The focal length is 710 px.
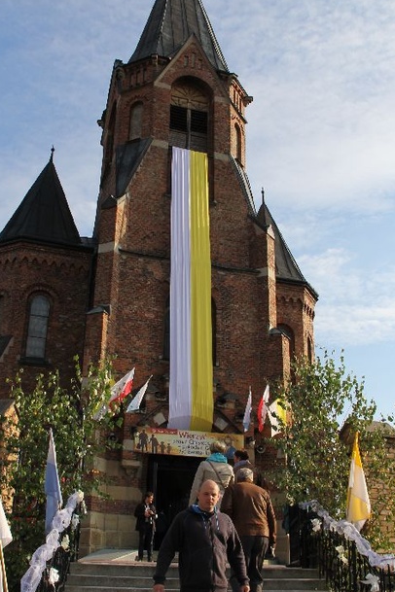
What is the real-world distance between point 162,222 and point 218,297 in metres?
2.87

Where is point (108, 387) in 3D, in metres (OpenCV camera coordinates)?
(-1.49, 1.53, 11.91)

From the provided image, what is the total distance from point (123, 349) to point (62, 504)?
9.03 m

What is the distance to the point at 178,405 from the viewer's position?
1880 centimetres

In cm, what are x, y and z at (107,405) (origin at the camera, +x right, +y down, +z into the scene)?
(-161, 197, 1273)

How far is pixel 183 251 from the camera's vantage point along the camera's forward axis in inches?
818

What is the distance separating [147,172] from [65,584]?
1513 cm

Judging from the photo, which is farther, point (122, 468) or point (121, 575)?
point (122, 468)

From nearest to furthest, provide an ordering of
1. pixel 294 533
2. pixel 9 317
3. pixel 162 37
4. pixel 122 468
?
pixel 294 533, pixel 122 468, pixel 9 317, pixel 162 37

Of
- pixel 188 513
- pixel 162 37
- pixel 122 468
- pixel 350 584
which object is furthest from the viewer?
pixel 162 37

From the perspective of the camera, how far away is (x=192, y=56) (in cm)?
2517

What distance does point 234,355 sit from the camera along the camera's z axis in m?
20.4

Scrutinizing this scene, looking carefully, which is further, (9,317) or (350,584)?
(9,317)

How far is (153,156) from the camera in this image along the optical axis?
74.2 feet

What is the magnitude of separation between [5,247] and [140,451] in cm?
876

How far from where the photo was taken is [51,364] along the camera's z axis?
21.0m

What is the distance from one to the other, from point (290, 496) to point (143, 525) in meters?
3.32

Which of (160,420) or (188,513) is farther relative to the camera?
(160,420)

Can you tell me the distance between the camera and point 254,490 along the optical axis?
8472mm

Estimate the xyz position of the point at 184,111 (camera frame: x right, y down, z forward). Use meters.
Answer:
(-0.45, -6.36, 24.57)

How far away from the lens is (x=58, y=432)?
11.0 metres

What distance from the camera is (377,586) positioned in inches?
323

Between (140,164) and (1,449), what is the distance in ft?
44.4
